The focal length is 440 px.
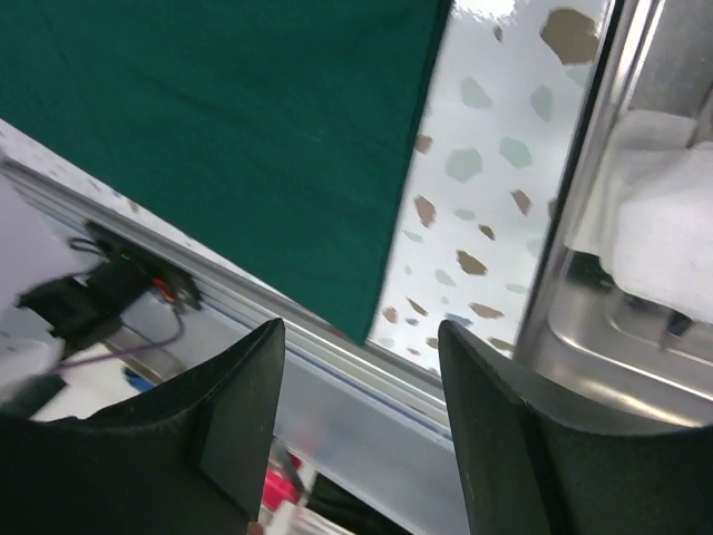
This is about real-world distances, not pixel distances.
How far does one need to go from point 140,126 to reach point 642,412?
397 millimetres

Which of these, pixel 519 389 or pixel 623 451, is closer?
pixel 623 451

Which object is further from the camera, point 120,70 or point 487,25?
point 120,70

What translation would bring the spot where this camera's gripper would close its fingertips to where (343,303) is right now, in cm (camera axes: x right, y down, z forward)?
(-1.6, 0.6, 20.7)

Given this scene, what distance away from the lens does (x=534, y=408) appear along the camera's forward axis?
7.4cm

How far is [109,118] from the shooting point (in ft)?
1.164

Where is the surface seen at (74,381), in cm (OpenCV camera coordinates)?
(-185.3, 68.2, 275.5)

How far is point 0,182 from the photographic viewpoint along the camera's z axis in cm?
65.8

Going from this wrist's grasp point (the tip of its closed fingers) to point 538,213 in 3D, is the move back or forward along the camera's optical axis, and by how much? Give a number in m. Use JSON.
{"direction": "forward", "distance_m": 0.053}

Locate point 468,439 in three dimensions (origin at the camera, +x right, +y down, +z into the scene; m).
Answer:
(0.025, 0.041, 0.107)

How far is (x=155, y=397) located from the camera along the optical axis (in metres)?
0.082

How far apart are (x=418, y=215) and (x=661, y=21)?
0.136 meters

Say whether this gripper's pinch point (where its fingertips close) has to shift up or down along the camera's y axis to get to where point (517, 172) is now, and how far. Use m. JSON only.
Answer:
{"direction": "up", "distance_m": 0.063}

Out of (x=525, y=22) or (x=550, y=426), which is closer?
(x=550, y=426)

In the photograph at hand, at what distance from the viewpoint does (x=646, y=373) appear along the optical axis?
0.232m

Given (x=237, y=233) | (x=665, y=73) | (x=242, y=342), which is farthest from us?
(x=237, y=233)

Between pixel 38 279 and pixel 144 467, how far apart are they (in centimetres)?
89.2

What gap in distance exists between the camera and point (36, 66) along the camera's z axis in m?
0.362

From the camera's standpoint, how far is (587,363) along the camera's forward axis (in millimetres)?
253

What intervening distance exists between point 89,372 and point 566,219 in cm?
324.6

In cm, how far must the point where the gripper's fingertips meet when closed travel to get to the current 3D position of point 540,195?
10.6

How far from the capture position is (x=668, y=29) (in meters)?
0.131

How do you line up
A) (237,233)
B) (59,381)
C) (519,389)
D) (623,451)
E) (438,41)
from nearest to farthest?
(623,451) → (519,389) → (438,41) → (237,233) → (59,381)

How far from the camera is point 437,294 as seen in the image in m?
0.287

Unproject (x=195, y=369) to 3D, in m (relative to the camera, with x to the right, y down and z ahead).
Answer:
(-0.038, 0.021, 0.098)

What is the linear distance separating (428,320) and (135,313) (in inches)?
27.47

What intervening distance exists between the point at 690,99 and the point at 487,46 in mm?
70
